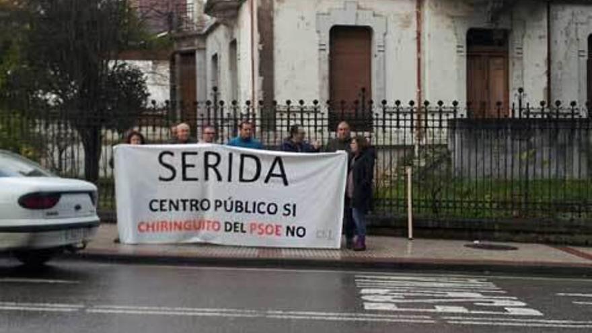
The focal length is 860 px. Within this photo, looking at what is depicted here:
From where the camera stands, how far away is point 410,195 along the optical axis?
556 inches

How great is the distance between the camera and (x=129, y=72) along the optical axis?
22.1 meters

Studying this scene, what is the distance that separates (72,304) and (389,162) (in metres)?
8.93

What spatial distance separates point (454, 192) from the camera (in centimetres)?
1477

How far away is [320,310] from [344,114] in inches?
342

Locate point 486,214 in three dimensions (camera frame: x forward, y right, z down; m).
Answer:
(14.86, 3.29, 0.84)

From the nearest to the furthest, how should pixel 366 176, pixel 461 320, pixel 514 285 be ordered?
1. pixel 461 320
2. pixel 514 285
3. pixel 366 176

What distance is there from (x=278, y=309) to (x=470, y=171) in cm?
785

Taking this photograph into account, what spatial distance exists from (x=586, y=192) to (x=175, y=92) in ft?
66.7

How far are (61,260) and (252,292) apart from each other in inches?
144

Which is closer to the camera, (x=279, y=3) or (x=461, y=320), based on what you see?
(x=461, y=320)

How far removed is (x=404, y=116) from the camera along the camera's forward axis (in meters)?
15.6

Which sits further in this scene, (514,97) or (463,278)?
(514,97)

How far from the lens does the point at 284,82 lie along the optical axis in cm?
2244

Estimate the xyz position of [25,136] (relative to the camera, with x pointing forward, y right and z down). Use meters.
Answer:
(15.60, -4.90, -0.54)

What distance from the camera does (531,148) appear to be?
51.8 feet

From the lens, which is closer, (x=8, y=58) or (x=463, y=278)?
(x=463, y=278)

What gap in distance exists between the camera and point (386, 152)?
57.7ft

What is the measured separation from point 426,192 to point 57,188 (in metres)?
7.01

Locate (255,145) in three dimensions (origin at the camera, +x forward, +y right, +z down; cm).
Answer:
(1327, -62, -32)

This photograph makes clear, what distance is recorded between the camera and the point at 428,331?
749 centimetres

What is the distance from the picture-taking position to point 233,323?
7.54 m

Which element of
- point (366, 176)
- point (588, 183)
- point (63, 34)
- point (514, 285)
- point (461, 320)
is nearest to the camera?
point (461, 320)
